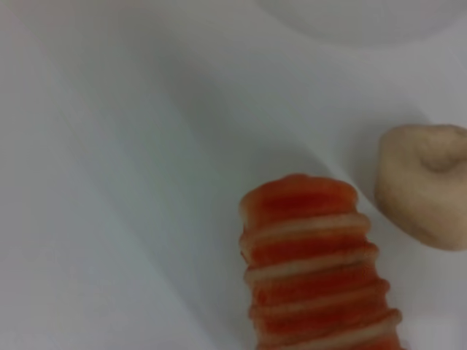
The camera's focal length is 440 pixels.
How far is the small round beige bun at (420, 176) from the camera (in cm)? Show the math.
True span: about 5.6 cm
Opposite edges: (420, 125), (420, 241)
Apparent span = 241 - 125 = 116 px
Distance = focal length * true span / apparent span = 440 * 5.6 / 116 = 21.2 cm
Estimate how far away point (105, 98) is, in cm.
22.9
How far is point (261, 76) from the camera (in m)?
0.241
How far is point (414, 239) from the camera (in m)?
0.223
